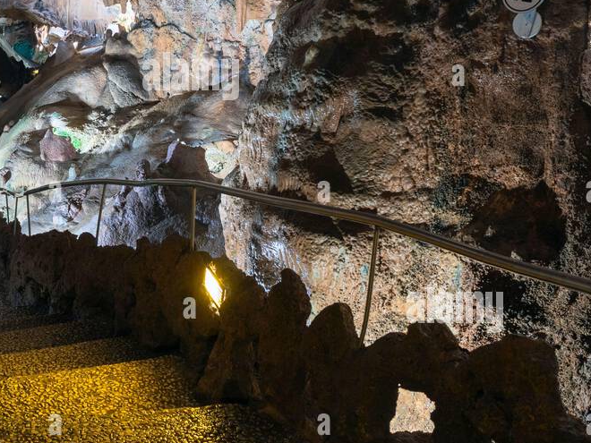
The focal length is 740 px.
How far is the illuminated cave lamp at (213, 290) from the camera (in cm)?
368.2
